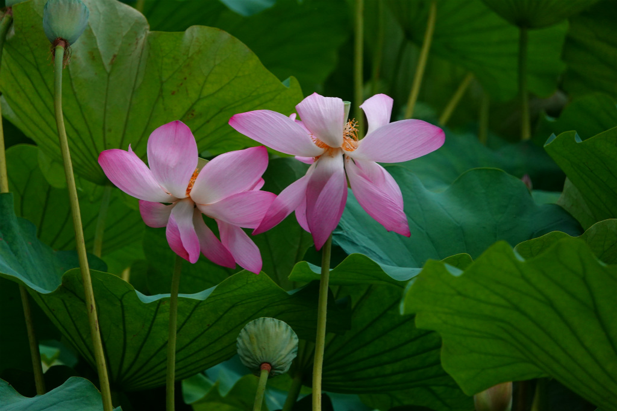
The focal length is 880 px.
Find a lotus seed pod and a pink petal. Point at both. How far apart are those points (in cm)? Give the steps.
Lotus seed pod: pixel (267, 345), depth ≈ 88.2 cm
Pink petal: pixel (325, 197), depth ≈ 85.7 cm
Offset across the image ≈ 15.9 cm
Depth offset = 88.2 − 85.7 = 2.5 cm
Straight-line distance = √(offset across the image² + depth offset²) = √(15.9² + 2.5²) = 16.1 cm
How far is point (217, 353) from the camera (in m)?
1.13
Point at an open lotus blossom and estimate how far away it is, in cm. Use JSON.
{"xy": [338, 160], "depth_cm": 88.1}
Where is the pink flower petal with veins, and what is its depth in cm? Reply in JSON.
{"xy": [173, 156], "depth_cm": 87.5}
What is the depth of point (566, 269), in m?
0.84
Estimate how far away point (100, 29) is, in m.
1.24
